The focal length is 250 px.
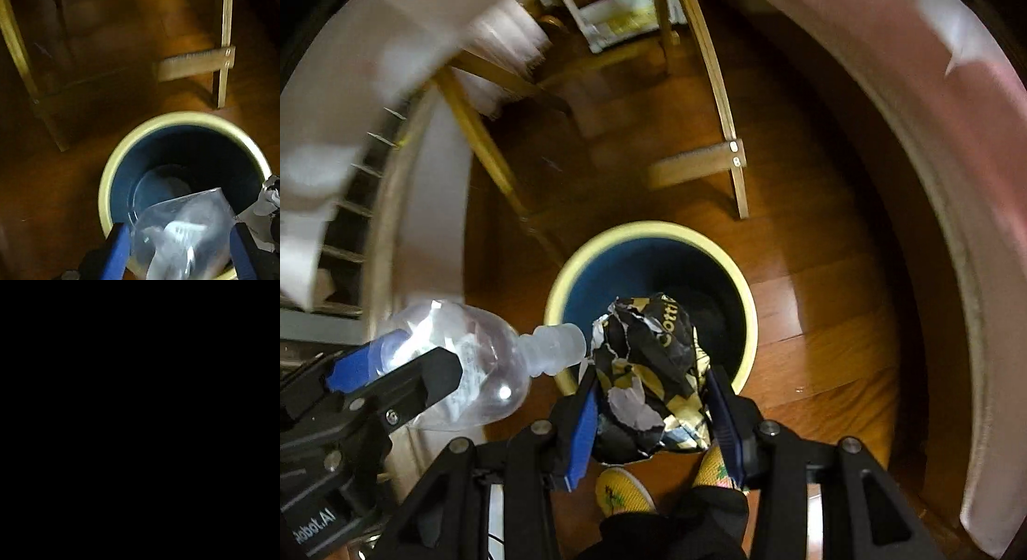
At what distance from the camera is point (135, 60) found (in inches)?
25.57

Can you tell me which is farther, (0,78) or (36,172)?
(0,78)

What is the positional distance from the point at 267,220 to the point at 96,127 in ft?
1.60

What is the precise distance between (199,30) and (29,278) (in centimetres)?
80.9

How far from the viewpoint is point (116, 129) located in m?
0.60

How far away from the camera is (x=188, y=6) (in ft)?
2.30

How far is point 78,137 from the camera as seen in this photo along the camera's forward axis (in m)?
0.59

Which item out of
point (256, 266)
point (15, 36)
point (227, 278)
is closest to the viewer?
point (256, 266)

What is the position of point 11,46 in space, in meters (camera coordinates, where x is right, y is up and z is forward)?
(-0.221, 0.161, 0.367)

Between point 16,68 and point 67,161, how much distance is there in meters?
0.33

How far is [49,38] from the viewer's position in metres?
0.67

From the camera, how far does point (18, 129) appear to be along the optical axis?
604 mm

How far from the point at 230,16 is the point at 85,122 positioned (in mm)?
400

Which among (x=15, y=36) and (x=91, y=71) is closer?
(x=15, y=36)

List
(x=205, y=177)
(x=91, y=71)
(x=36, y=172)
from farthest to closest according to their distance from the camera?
(x=91, y=71) > (x=36, y=172) > (x=205, y=177)

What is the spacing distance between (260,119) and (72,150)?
475mm

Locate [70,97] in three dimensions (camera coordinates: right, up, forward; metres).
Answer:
(-0.132, 0.081, 0.459)

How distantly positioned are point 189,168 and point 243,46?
1.331 ft

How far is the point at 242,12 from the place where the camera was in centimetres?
68.7

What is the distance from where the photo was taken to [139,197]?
1.748 ft

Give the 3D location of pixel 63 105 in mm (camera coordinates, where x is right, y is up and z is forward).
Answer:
(-146, 68, 466)

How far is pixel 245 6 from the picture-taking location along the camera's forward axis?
2.280 feet

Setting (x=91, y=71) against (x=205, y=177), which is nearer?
(x=205, y=177)
